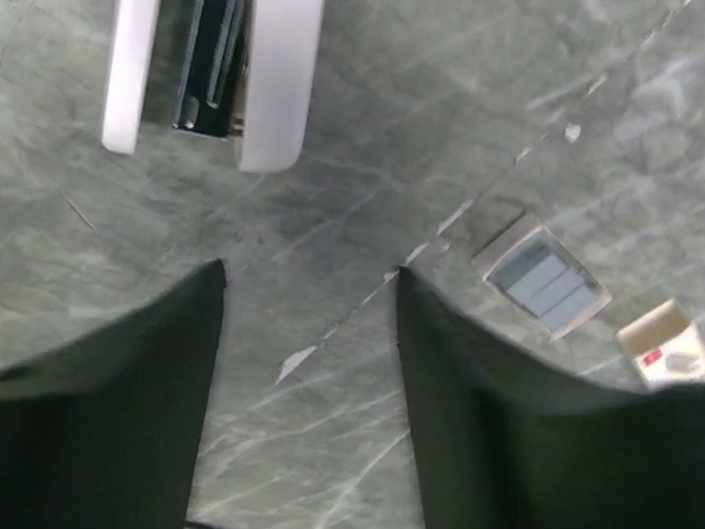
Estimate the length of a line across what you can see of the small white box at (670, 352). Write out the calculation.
Physical size ≈ 3.1 cm
Opposite edges: (639, 371), (699, 335)
Size in the image = √((699 − 639)² + (371 − 335)²) = 70 px
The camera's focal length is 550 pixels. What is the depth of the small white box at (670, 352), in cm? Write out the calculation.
Depth = focal length × physical size ÷ size in the image = 550 × 3.1 ÷ 70 = 24.4 cm
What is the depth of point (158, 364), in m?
0.09
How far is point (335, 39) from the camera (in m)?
0.16
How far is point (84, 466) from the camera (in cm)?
6.4
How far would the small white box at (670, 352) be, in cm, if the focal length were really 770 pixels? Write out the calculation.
Depth = focal length × physical size ÷ size in the image = 770 × 3.1 ÷ 70 = 34.1 cm
